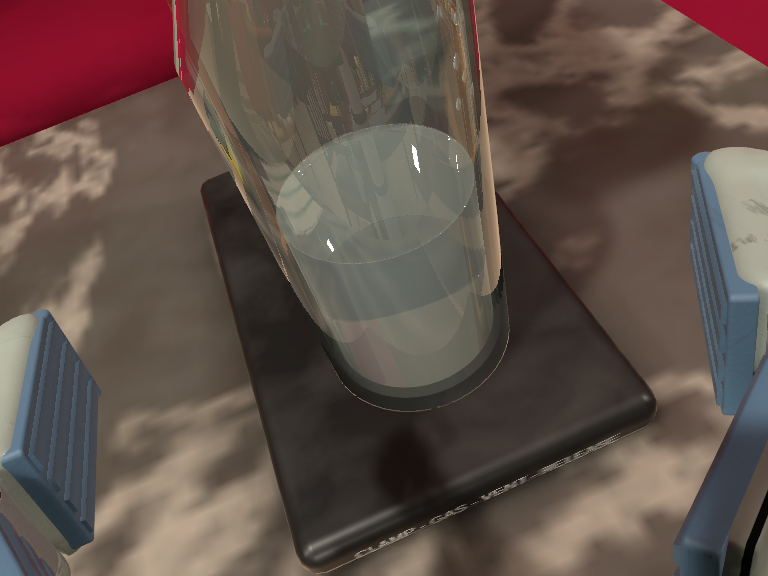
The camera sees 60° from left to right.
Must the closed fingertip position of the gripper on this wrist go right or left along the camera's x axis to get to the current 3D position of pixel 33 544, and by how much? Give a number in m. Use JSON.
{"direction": "left", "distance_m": 0.048}

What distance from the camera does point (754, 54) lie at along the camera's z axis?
2.518 ft

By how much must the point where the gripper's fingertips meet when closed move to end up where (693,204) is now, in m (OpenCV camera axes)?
(0.056, -0.015, -0.010)

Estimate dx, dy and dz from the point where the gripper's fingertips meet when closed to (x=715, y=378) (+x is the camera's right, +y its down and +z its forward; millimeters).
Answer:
(51, 13, -30)

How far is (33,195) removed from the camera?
1.545ft

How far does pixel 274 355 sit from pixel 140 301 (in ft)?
0.38

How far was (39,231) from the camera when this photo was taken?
0.44 m

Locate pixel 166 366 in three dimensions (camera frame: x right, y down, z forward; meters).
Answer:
(-0.111, 0.040, 0.342)

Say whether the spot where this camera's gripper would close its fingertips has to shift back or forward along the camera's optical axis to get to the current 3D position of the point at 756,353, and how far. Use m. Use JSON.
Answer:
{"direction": "back", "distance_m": 0.036}

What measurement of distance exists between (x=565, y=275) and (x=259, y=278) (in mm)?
151

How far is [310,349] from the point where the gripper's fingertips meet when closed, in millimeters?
180

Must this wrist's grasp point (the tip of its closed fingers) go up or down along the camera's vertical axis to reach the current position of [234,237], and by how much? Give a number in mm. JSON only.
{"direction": "up", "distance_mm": 27}

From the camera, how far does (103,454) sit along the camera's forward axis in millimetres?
315

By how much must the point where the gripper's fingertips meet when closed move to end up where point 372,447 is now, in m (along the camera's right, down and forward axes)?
(-0.002, 0.063, 0.137)

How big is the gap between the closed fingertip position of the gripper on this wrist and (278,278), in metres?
0.21

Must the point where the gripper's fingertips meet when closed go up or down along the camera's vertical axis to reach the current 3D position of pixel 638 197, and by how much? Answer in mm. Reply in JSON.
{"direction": "up", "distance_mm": 47}

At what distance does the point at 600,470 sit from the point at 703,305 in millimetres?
166

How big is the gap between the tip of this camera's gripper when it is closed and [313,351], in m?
0.18

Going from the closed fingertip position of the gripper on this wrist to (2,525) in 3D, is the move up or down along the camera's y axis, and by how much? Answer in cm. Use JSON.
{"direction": "down", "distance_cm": 3.0}

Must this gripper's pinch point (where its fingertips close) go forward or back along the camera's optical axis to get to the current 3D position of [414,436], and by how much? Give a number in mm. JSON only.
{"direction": "forward", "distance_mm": 136}
